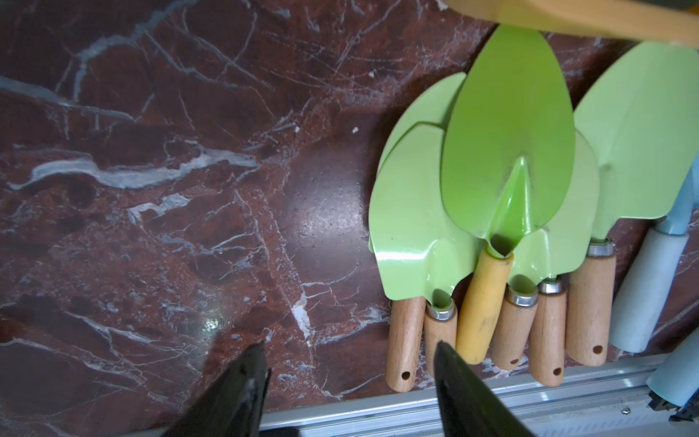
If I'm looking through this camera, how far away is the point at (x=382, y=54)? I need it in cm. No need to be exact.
12 cm
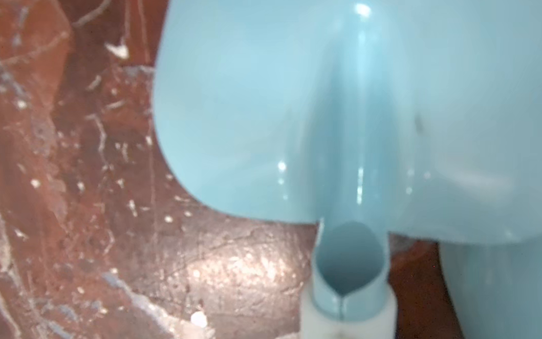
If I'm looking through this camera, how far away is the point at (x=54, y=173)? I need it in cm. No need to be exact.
10 cm
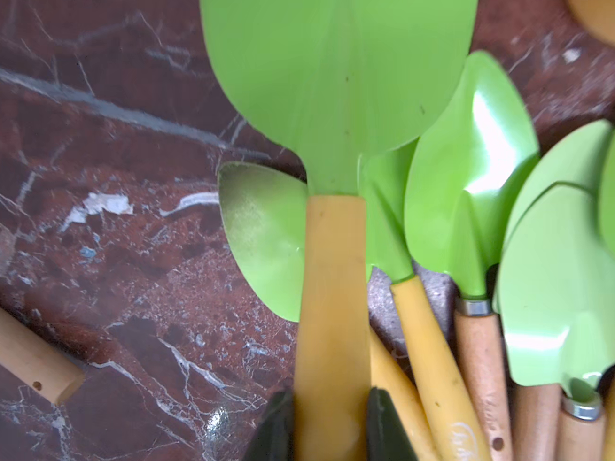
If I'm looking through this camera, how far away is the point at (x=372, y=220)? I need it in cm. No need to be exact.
17 cm
